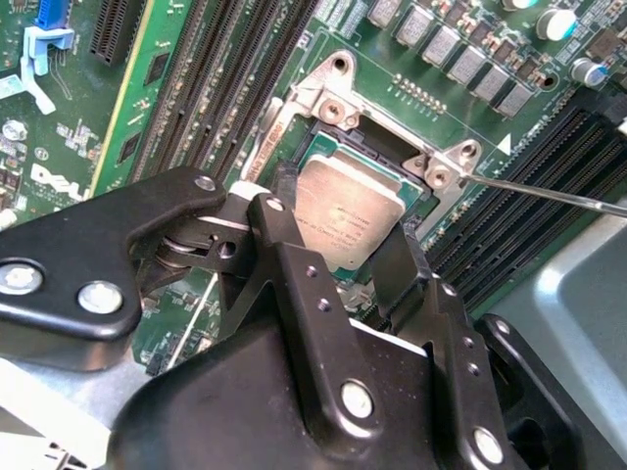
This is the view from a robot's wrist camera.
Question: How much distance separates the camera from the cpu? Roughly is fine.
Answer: About 15 cm

